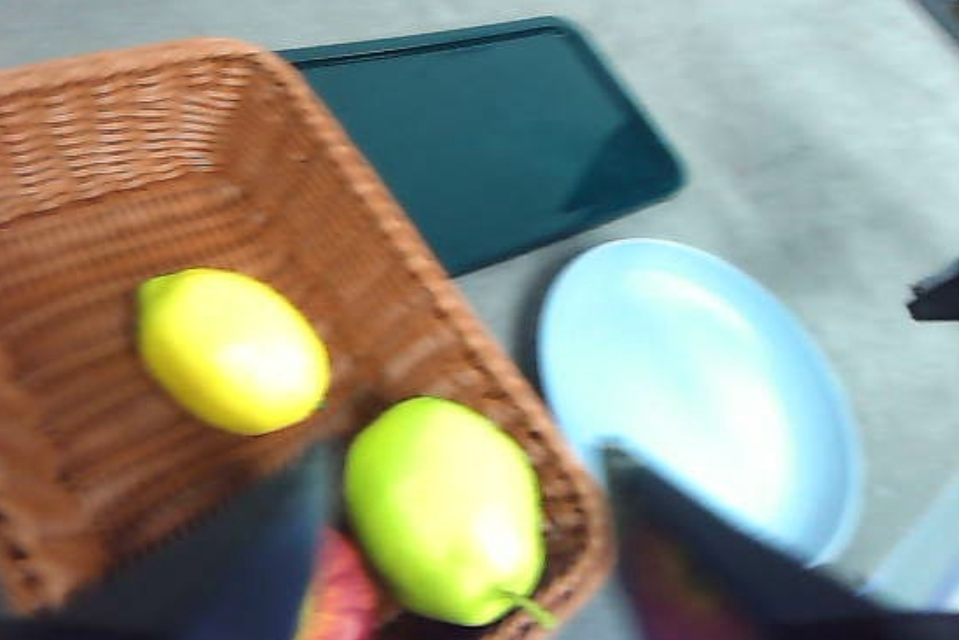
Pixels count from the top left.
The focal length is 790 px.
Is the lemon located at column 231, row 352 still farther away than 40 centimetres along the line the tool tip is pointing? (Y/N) N
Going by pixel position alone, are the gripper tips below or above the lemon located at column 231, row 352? In the frame, the gripper tips are below the lemon located at column 231, row 352.
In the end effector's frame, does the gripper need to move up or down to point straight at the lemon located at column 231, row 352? Move down.
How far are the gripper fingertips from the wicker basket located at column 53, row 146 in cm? The wicker basket located at column 53, row 146 is 29.2 centimetres away.
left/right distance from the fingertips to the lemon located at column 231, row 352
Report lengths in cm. Estimate: 8.9 centimetres left.
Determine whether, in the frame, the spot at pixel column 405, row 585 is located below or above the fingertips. In the frame, the spot at pixel column 405, row 585 is below the fingertips.
